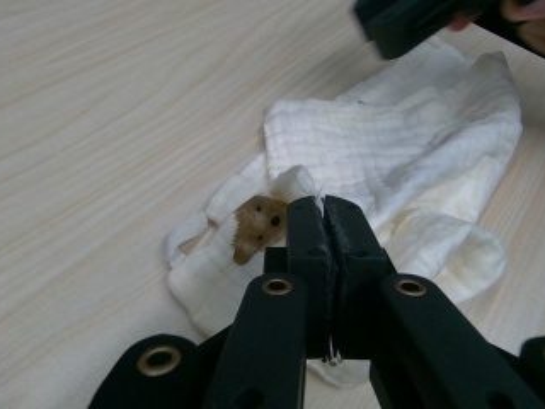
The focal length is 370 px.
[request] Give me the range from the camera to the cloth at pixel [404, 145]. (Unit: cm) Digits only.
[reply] 23.4
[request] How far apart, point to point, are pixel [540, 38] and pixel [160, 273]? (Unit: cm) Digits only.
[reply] 25.0
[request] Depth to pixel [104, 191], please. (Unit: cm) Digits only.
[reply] 19.3
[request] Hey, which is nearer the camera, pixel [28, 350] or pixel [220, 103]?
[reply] pixel [28, 350]
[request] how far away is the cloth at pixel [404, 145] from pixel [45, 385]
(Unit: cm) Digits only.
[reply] 22.1
